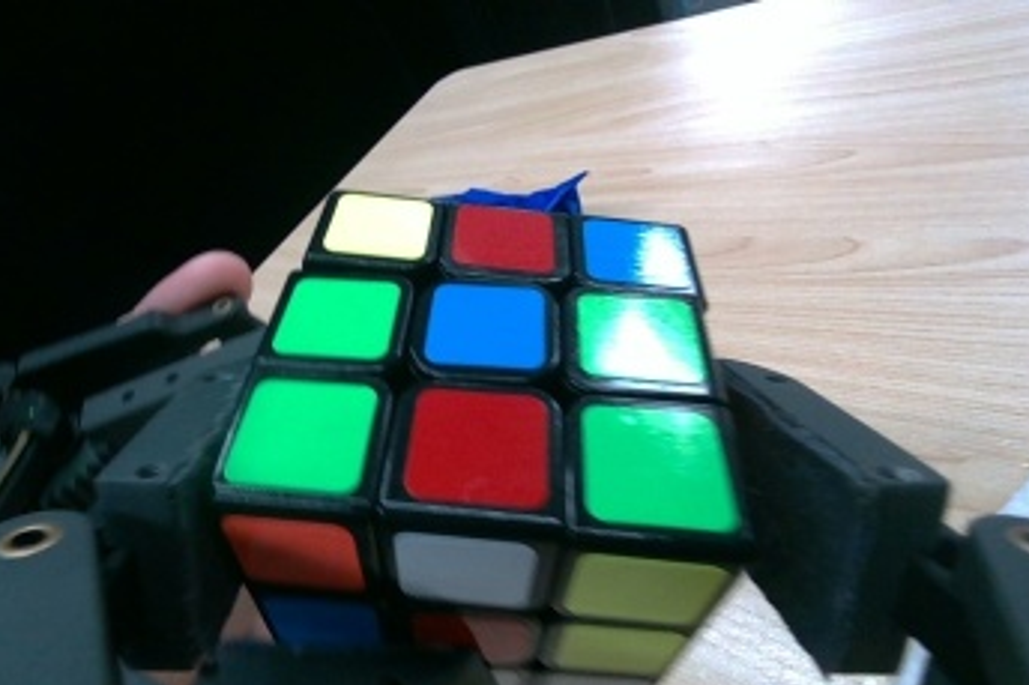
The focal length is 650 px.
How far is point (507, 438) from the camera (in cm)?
7.0
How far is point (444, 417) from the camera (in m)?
0.071
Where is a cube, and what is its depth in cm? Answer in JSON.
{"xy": [480, 450], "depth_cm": 6.9}
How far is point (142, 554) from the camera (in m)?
0.066
